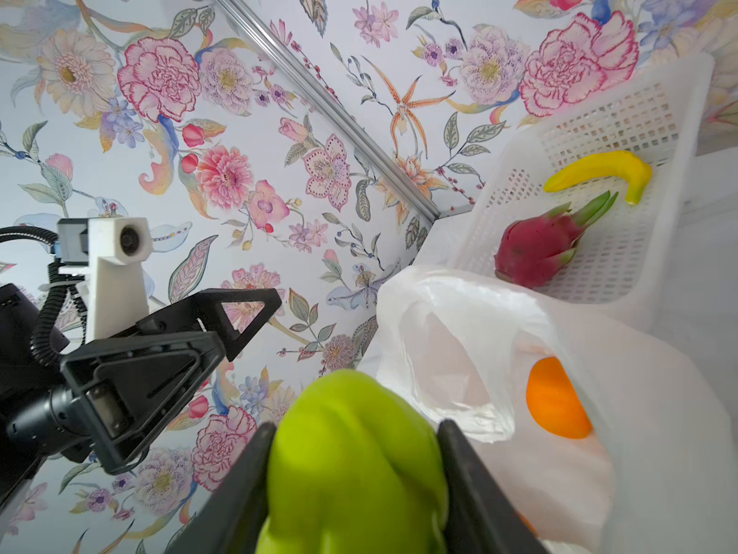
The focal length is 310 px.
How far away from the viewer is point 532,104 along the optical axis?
53.3 centimetres

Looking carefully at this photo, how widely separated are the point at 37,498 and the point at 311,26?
0.962 m

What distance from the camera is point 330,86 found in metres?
0.723

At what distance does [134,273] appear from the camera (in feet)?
0.750

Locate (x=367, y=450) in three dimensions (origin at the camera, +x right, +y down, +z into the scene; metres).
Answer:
(-0.001, 0.040, 0.079)

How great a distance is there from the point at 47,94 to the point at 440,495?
811 mm

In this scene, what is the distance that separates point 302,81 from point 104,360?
0.734 metres

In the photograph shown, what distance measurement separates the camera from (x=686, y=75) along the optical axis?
1.260 feet

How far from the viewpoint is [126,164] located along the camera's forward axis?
568 mm

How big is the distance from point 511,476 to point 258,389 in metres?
0.526

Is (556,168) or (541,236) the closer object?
(541,236)

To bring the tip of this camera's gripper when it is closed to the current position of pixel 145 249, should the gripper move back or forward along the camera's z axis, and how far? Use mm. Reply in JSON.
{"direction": "forward", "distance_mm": 130}

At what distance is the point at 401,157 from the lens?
2.624 feet

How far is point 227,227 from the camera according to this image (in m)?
0.660

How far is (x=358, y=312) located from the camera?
81.9 cm

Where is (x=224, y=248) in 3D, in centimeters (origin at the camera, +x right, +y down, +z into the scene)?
(-31.7, -6.0, 65.9)

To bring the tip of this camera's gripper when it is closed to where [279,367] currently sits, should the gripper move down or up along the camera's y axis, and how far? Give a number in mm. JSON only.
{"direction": "down", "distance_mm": 150}

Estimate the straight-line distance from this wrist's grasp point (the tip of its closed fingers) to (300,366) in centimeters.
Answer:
68.7

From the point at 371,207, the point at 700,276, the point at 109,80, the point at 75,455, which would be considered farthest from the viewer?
the point at 371,207

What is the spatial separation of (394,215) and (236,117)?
454 millimetres

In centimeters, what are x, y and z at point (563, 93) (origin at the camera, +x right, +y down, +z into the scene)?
(30.5, -27.1, 49.4)

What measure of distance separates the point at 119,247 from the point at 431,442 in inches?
9.00

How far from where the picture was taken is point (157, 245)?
1.957ft

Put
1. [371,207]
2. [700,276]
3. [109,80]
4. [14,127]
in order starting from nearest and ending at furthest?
[700,276] → [14,127] → [109,80] → [371,207]

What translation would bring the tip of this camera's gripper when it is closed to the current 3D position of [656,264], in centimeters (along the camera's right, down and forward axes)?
(25.3, -5.7, 18.5)

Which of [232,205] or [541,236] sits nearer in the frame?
[541,236]

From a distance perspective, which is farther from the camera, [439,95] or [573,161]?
[439,95]
